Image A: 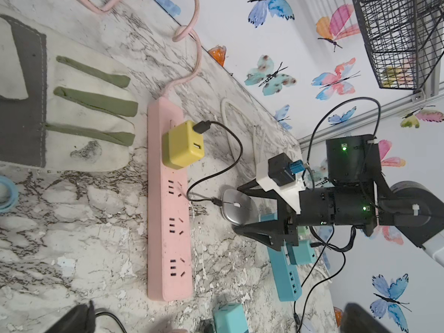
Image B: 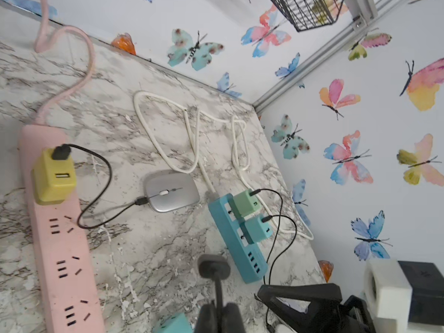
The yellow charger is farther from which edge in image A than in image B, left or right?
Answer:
left
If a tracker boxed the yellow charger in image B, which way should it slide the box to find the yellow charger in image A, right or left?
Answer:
right
